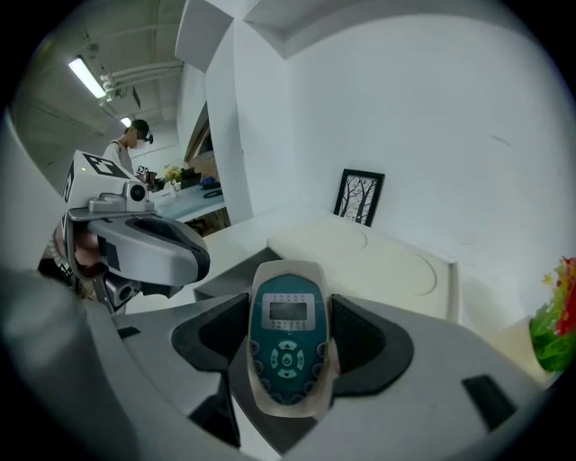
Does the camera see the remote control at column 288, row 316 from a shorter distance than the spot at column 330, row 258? Yes
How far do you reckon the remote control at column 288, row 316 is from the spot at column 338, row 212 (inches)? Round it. 13in
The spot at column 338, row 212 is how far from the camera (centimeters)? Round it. 38cm
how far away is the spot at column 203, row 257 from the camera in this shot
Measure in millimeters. 85mm
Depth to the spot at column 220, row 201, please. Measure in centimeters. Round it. 78cm
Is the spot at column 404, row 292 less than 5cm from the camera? No
